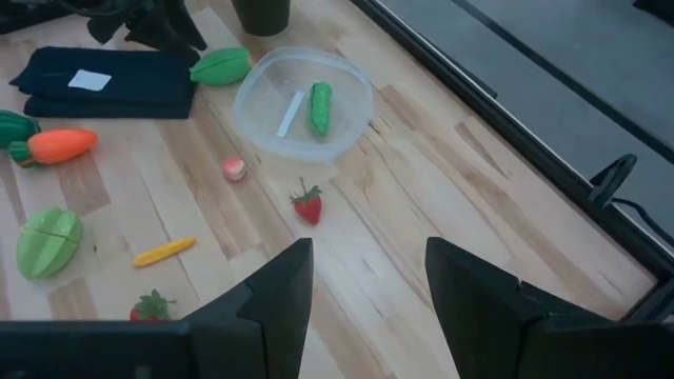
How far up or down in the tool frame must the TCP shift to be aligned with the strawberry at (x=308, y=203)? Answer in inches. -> 3.9 in down
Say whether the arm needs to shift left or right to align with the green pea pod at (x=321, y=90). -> Left
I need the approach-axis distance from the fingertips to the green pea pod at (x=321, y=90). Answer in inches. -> 15.7 in
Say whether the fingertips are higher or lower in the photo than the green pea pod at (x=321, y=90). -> Lower
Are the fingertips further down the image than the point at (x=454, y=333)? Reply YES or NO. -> NO
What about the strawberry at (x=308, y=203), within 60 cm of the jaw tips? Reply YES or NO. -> YES
